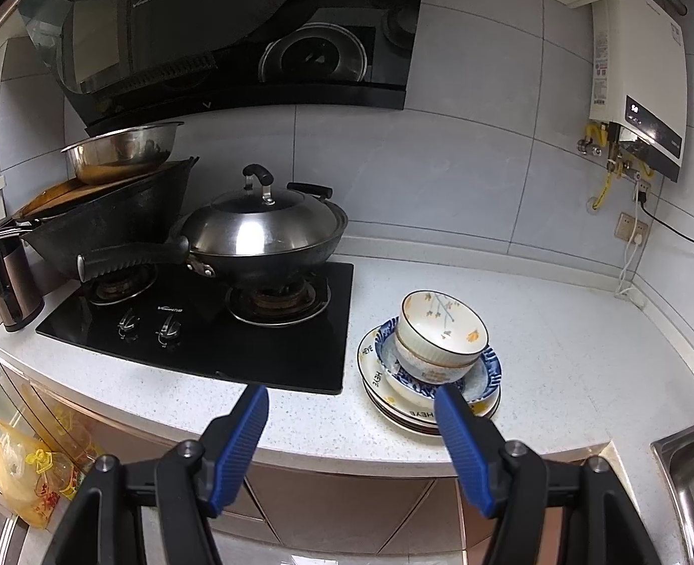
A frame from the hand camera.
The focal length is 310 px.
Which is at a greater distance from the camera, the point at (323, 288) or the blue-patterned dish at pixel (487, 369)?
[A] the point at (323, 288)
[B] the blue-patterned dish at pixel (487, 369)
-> [A] the point at (323, 288)
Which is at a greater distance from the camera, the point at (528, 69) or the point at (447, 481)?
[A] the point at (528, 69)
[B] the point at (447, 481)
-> [A] the point at (528, 69)
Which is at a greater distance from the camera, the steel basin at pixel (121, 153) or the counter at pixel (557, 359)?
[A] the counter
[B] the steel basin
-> [A] the counter
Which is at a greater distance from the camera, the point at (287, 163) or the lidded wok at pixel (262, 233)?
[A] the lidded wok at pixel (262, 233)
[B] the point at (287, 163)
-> [B] the point at (287, 163)
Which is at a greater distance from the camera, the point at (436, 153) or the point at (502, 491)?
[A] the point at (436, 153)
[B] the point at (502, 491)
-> [A] the point at (436, 153)
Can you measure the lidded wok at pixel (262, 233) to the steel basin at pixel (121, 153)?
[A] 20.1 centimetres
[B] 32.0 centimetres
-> [B] 32.0 centimetres
